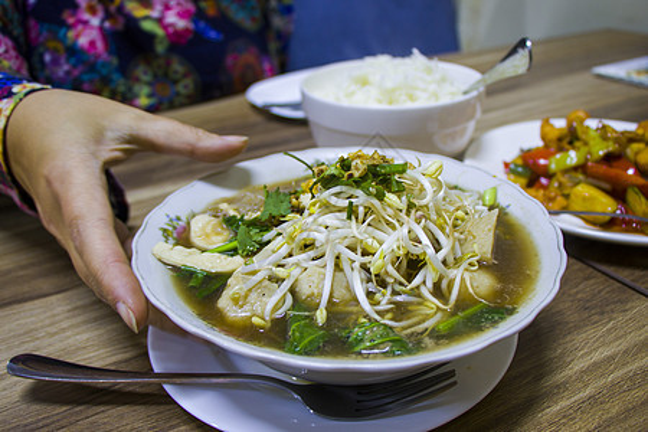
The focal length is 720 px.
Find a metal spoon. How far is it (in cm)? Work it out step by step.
Position in the image: (507, 65)
Edges: (464, 94), (530, 48)
Span in the image = sqrt((530 - 464)^2 + (94 - 48)^2) = 80 px
Actual span ≈ 4.9 cm
Distance = focal length * actual span / span in the image = 720 * 4.9 / 80 = 44.1 cm
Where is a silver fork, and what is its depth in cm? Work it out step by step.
Position in the image: (310, 393)
Edges: (7, 367), (448, 389)
Span in the image = sqrt((448 - 7)^2 + (389 - 367)^2) = 442 px
Actual span ≈ 18.0 cm
Distance = focal length * actual span / span in the image = 720 * 18.0 / 442 = 29.3 cm
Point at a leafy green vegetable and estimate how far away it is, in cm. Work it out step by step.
Position in the image: (474, 318)
Edges: (435, 330), (514, 308)
Span in the image = sqrt((514 - 435)^2 + (330 - 308)^2) = 82 px
Actual span ≈ 3.4 cm
Distance = focal length * actual span / span in the image = 720 * 3.4 / 82 = 29.9 cm
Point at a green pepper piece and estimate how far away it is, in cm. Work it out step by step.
Position in the image: (568, 160)
Edges: (549, 167), (588, 151)
Span in the image = sqrt((588 - 549)^2 + (167 - 151)^2) = 42 px
Actual span ≈ 2.5 cm
Distance = focal length * actual span / span in the image = 720 * 2.5 / 42 = 42.9 cm
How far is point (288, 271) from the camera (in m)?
0.324
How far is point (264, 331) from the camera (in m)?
0.305
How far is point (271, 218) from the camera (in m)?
0.356
